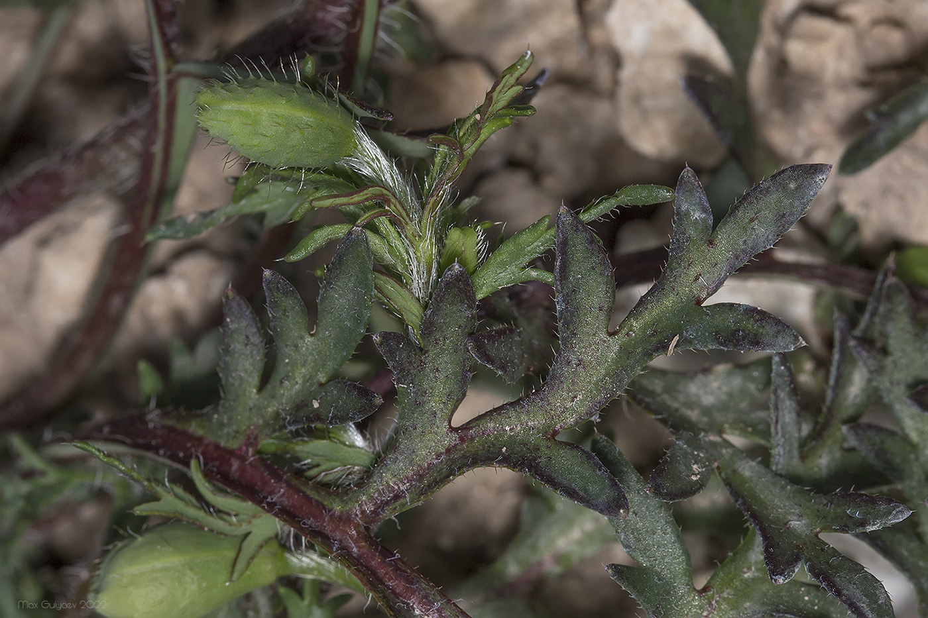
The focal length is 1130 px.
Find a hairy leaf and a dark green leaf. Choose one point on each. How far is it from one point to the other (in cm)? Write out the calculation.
Hairy leaf: at (298, 352), depth: about 7.8 cm
Dark green leaf: at (649, 545), depth: about 7.4 cm
Difference across the image: about 2.7 cm
Depth difference = 7.8 - 7.4 = 0.4 cm
Total distance = sqrt(difference across the image^2 + depth difference^2) = sqrt(2.7^2 + 0.4^2) = 2.7 cm
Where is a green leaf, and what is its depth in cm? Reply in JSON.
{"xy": [545, 238], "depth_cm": 7.3}
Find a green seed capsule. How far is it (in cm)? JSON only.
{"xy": [276, 124], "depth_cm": 6.7}
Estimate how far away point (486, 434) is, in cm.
7.3
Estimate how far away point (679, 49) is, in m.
0.10
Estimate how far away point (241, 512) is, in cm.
7.7
